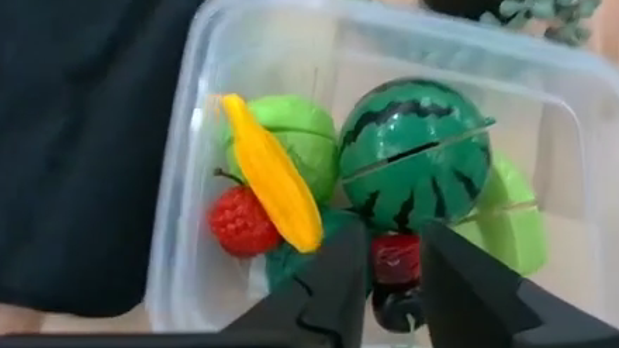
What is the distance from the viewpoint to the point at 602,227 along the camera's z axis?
6.91 inches

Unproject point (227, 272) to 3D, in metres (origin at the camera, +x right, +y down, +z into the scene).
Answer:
(-0.036, 0.044, 0.210)

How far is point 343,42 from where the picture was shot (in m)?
0.169

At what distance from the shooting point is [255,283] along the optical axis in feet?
0.687

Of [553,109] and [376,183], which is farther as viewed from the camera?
[553,109]

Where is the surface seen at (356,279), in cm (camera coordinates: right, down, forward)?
(0.8, 1.7, 7.5)

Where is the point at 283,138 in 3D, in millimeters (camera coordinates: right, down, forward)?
(-10, -14, 183)

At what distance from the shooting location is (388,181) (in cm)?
16.0

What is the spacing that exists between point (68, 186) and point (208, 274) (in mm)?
67

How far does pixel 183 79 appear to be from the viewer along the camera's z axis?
0.138m

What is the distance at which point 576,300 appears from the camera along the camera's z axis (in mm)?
239

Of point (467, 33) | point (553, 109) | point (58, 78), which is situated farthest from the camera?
point (553, 109)

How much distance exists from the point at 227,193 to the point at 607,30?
277mm

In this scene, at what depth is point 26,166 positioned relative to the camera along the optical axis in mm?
196

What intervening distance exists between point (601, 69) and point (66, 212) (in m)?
0.220

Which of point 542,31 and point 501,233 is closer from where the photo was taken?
point 501,233

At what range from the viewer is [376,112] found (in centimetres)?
16.6

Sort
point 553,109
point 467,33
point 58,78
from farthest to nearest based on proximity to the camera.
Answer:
point 553,109, point 58,78, point 467,33

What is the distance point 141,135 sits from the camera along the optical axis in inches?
7.84

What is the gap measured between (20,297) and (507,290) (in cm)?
19.1

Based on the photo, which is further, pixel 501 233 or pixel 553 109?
pixel 553 109

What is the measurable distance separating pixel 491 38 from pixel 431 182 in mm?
60

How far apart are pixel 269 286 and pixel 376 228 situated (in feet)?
0.159
